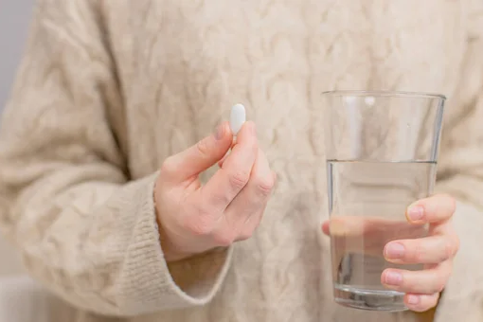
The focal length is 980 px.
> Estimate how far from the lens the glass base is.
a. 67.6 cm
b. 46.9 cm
a
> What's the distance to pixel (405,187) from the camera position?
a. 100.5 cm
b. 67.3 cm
b
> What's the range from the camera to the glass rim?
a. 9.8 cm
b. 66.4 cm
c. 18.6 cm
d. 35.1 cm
b
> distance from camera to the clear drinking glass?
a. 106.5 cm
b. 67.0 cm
b
